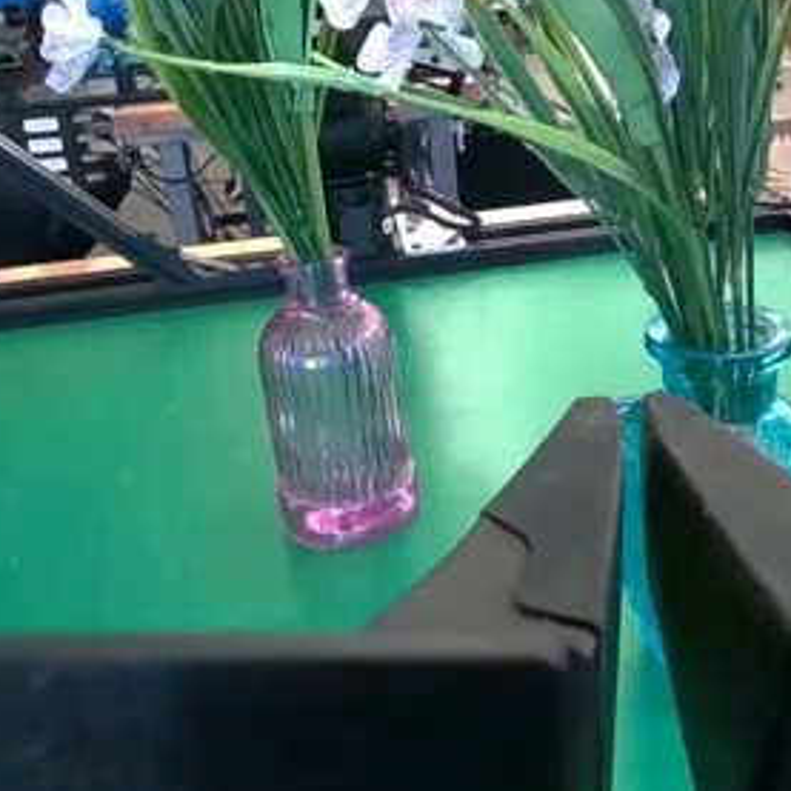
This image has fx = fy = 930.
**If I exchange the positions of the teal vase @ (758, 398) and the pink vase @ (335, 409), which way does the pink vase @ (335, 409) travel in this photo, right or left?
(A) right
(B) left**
A

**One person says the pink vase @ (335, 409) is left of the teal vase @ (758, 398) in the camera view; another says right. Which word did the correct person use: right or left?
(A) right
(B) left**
B

